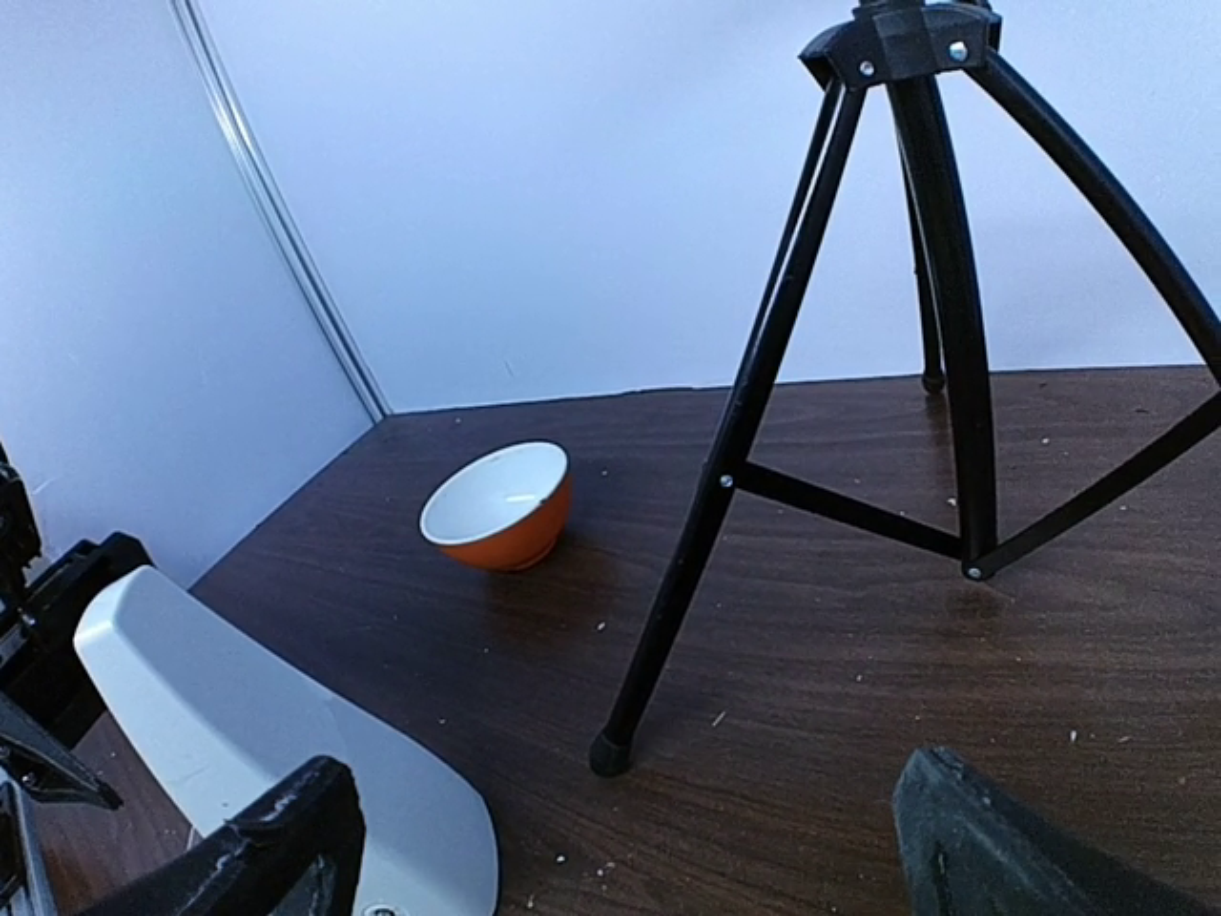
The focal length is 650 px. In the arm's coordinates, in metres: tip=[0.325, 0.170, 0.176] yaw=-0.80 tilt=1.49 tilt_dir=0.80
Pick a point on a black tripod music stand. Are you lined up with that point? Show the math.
Black tripod music stand: at (897, 42)
Spot straight below the gripper: below the picture
Error right in the picture ≈ 0.128 m
Error up in the picture ≈ 0.150 m
Picture right, in the arm's axes = (cos(yaw), sin(yaw)) = (cos(-0.80), sin(-0.80)) = (0.697, -0.717)
Picture up, in the arm's axes = (-sin(yaw), cos(yaw)) = (0.717, 0.697)
Move = error right × picture right + error up × picture up = 0.128 × (0.697, -0.717) + 0.150 × (0.717, 0.697) = (0.197, 0.013) m
Target = tip + move = (0.325, 0.170) + (0.197, 0.013) = (0.522, 0.183) m
Length of the move = √(0.197² + 0.013²) = 0.197 m
Lined up (within 0.02 m)? 0.197 ≥ 0.02, so no
